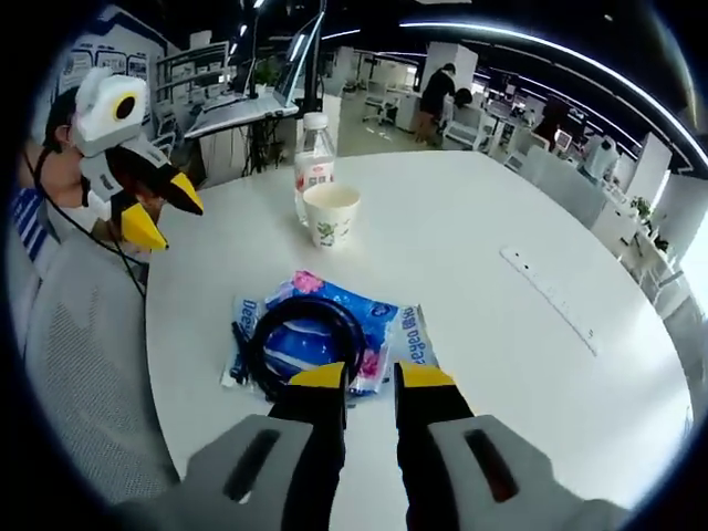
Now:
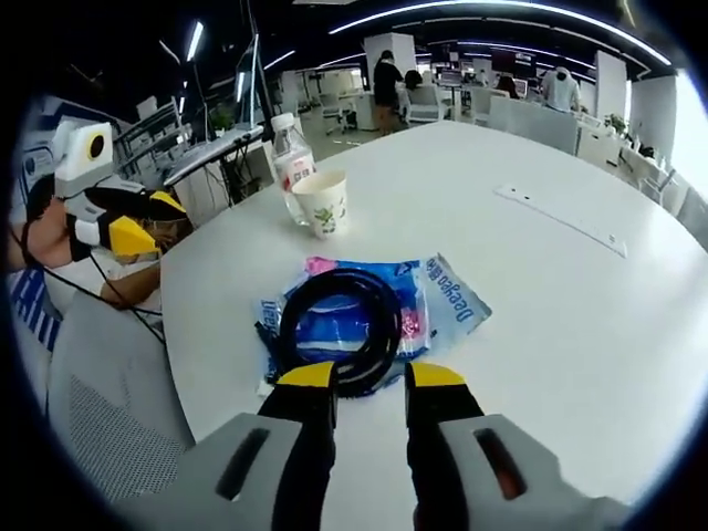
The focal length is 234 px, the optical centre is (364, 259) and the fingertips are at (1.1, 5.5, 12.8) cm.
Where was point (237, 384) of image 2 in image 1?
[202, 372]
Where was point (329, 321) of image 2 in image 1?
[299, 340]
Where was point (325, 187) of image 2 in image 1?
[335, 206]
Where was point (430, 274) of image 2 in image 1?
[404, 323]
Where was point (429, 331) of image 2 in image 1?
[383, 377]
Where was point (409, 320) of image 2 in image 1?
[368, 363]
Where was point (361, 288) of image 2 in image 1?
[335, 322]
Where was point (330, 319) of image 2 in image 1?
[300, 339]
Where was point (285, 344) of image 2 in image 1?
[255, 352]
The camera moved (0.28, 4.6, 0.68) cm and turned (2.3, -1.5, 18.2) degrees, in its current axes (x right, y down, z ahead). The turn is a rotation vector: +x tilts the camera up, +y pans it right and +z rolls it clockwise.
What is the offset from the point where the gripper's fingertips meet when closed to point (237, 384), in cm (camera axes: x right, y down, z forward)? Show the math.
In image 1: (202, 372)
Lens distortion: too large to triangulate
Depth by eye ~ 18.1 cm
Right of the camera ~ -12.6 cm
Down from the camera ~ 12.4 cm
Offset = (right, down, depth) - fingertips = (-12.6, 12.4, 18.1) - (1.1, 5.5, 12.8) = (-13.7, 6.9, 5.3) cm
Would the fingertips close on that exact spot? no
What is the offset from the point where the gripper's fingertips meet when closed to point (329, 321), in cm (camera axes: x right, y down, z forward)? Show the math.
In image 1: (299, 340)
Lens distortion: too large to triangulate
Depth by eye ~ 19.9 cm
Right of the camera ~ -3.2 cm
Down from the camera ~ 5.5 cm
Offset = (right, down, depth) - fingertips = (-3.2, 5.5, 19.9) - (1.1, 5.5, 12.8) = (-4.3, 0.0, 7.1) cm
Would the fingertips close on that exact spot? no
